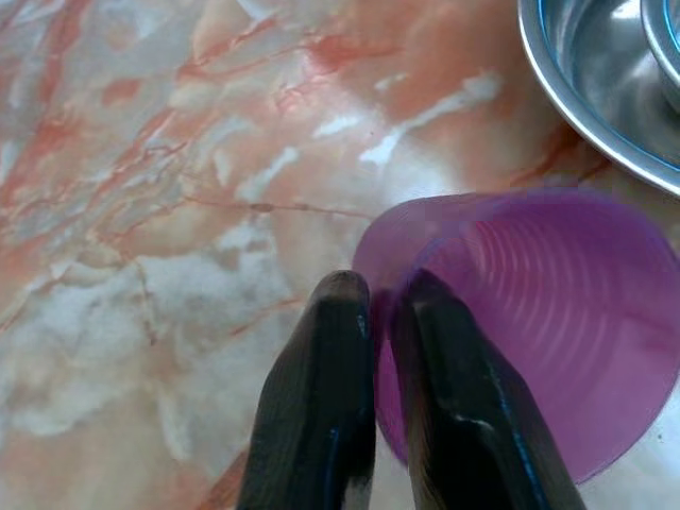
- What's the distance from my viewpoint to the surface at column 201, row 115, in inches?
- 9.6 inches
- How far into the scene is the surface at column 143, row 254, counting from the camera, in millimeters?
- 226 millimeters
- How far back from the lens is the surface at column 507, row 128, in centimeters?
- 19.7 centimeters
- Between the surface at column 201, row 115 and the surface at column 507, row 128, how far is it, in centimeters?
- 16.3 centimeters
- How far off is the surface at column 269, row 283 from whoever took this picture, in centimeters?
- 20.4 centimeters
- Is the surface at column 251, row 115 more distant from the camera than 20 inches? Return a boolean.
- False
